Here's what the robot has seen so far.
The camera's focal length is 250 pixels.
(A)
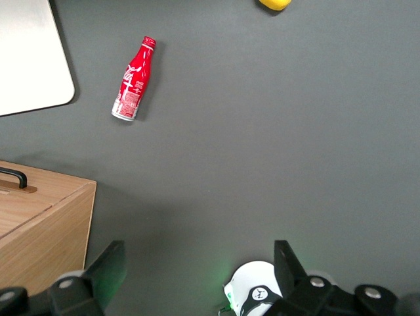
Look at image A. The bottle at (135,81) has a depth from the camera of 0.56 m.
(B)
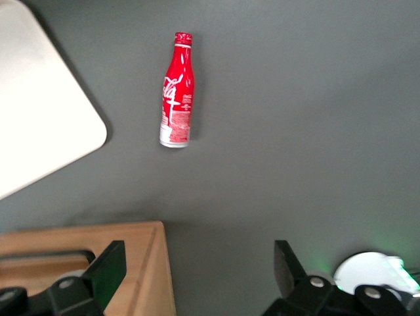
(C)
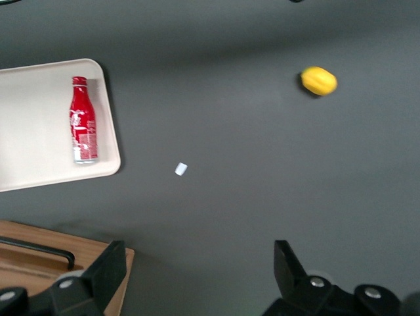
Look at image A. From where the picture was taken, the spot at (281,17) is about 0.58 m away.
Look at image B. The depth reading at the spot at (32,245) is 0.48 m.
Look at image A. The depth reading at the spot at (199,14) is 0.58 m.
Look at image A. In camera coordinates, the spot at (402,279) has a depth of 0.73 m.
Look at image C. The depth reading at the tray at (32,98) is 0.58 m.
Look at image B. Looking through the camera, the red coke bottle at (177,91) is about 0.41 m away.
